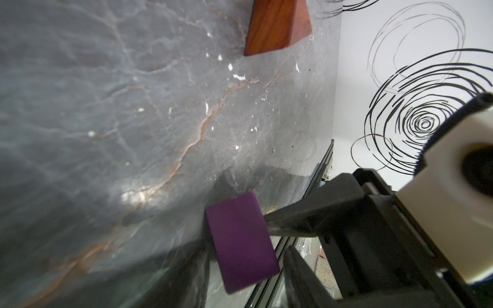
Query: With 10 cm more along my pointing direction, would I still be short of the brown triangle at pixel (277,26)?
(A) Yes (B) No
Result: (B)
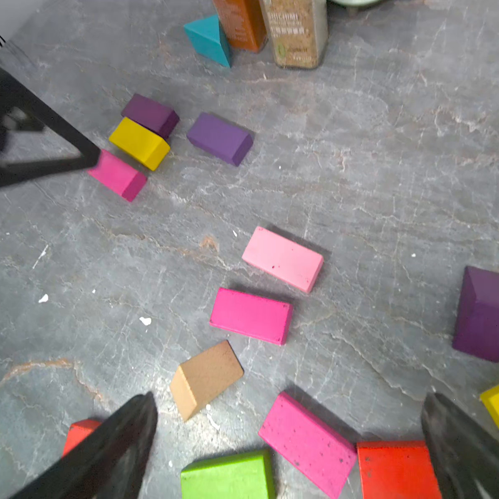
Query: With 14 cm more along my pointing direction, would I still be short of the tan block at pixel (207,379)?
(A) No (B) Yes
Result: (A)
